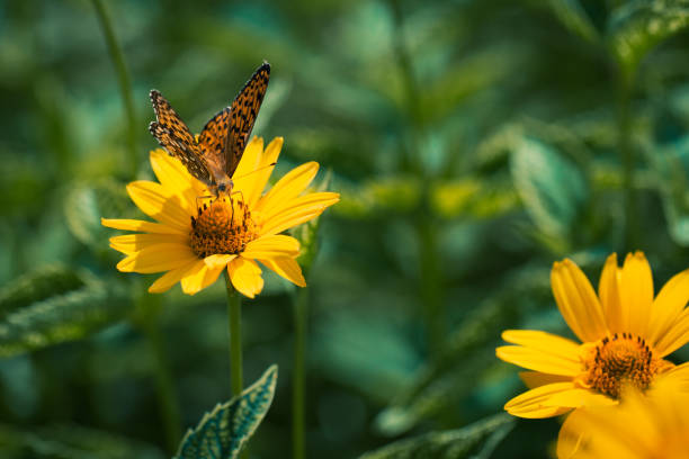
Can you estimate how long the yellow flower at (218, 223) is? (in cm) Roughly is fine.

I'd say 6 centimeters.

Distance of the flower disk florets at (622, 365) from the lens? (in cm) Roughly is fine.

I'd say 28 centimeters.

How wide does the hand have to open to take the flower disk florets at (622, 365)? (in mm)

20 millimeters, roughly.

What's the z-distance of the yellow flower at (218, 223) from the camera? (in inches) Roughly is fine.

Estimated at 12 inches.

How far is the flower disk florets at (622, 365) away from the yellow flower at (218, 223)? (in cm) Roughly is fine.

Just about 11 centimeters.

